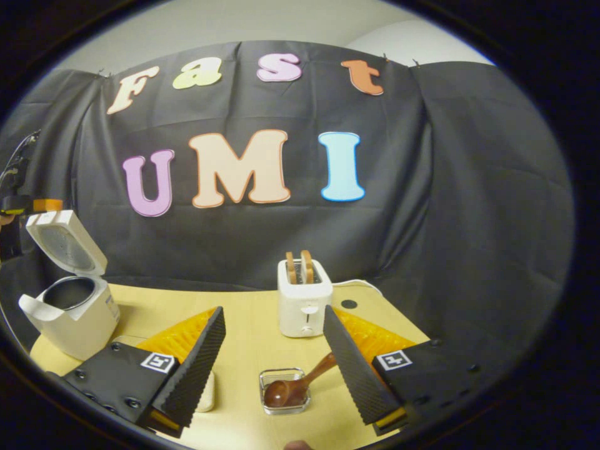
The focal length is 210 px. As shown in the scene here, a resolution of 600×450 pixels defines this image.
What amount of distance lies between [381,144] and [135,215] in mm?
1103

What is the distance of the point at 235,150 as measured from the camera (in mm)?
698

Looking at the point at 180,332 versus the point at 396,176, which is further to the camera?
the point at 396,176

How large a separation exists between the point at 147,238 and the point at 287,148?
0.717 m

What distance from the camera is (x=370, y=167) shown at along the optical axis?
76.8 cm

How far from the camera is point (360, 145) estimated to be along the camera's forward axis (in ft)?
2.475

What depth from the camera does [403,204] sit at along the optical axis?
0.784 metres

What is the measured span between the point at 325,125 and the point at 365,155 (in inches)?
8.36

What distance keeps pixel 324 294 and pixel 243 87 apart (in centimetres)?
90.9

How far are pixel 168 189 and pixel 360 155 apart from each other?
78.2 centimetres

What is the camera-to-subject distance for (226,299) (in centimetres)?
60.7

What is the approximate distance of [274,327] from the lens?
484mm

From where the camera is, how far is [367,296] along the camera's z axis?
2.076 ft

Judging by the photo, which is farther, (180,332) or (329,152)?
(329,152)

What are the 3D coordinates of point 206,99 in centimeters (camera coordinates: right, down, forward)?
(-35.8, -58.9, 61.1)

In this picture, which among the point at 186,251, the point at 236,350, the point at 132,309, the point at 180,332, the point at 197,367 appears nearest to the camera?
the point at 197,367

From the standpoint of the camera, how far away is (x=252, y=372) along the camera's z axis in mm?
314

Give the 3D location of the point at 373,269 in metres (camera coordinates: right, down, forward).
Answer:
(0.320, 0.211, 0.817)

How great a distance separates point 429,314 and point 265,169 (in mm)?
1012

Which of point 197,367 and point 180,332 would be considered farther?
point 180,332

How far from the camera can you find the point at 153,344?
6.9cm

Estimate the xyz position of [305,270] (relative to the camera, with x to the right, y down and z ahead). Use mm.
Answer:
(17, 129, 501)

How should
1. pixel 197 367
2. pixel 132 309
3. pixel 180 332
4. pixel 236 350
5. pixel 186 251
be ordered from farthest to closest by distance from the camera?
pixel 186 251, pixel 132 309, pixel 236 350, pixel 180 332, pixel 197 367
